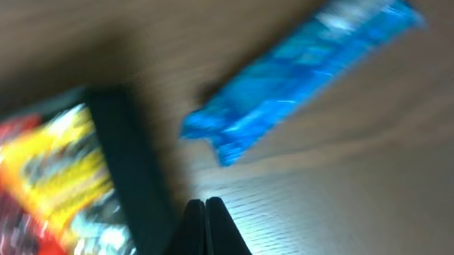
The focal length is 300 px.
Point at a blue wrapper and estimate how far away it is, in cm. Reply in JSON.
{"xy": [366, 15], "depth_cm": 19.3}
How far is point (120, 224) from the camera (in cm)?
23.1
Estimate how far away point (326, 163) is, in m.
0.249
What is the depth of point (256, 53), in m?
0.249
